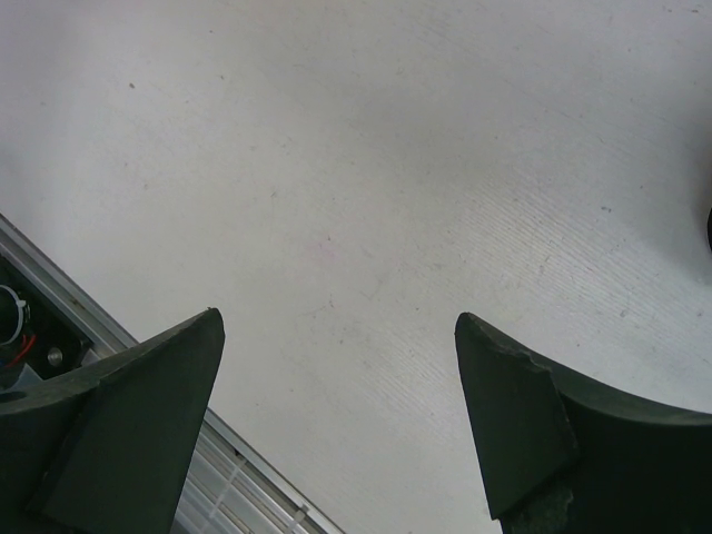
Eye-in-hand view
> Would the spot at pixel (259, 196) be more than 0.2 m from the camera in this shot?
Yes
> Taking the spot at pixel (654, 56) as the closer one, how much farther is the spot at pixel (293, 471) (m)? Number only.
0.083
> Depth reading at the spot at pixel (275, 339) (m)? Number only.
0.396
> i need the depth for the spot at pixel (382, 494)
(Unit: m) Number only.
0.369
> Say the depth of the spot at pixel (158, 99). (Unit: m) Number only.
0.432
